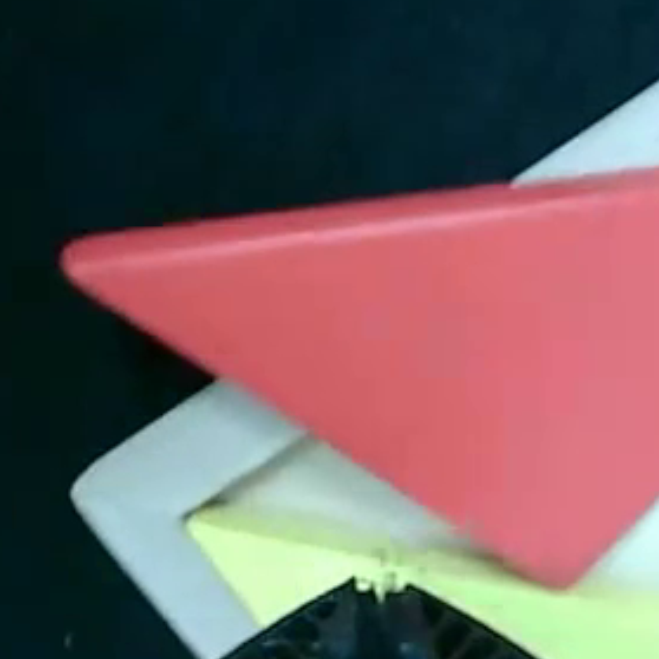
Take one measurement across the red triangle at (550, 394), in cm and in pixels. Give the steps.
Actual span ≈ 4.7 cm
Edges: (526, 185), (573, 579)
Span in the image = sqrt((573 - 526)^2 + (579 - 185)^2) = 397 px
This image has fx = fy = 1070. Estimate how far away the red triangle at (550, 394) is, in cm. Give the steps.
Depth = focal length * actual span / span in the image = 1070 * 4.7 / 397 = 12.7 cm
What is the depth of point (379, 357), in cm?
11.7
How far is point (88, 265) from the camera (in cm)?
11.1
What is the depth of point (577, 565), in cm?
13.0
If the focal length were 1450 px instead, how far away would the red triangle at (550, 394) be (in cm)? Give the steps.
Depth = focal length * actual span / span in the image = 1450 * 4.7 / 397 = 17.2 cm
